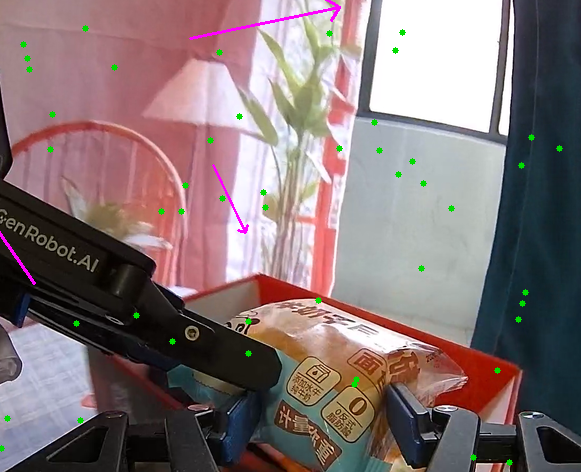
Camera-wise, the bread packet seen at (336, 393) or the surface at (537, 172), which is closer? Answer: bread packet seen at (336, 393)
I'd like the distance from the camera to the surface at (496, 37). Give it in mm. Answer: 1743
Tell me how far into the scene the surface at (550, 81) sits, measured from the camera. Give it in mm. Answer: 349
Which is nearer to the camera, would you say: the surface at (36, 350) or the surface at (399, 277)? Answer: surface at (36, 350)
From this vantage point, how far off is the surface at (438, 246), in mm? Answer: 1953
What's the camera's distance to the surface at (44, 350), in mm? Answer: 452
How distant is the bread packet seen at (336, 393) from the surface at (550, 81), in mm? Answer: 427
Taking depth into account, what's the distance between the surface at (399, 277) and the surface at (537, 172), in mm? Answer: 1734
